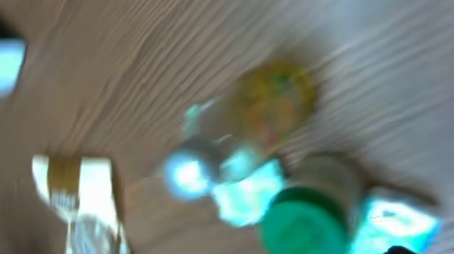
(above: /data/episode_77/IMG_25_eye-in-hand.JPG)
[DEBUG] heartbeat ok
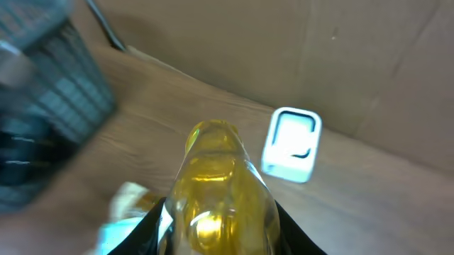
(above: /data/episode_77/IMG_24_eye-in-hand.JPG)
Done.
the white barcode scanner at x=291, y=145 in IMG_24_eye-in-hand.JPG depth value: 418 mm
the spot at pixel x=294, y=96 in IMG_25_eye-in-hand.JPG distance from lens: 304 mm
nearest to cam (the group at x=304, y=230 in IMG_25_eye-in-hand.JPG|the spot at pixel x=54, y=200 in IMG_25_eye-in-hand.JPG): the group at x=304, y=230 in IMG_25_eye-in-hand.JPG
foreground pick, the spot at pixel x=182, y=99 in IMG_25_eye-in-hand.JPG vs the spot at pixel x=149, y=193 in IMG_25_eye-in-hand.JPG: the spot at pixel x=182, y=99 in IMG_25_eye-in-hand.JPG
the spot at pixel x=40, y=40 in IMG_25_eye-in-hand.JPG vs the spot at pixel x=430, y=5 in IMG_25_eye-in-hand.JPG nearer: the spot at pixel x=430, y=5 in IMG_25_eye-in-hand.JPG
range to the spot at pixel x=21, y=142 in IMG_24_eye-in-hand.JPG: 419 mm
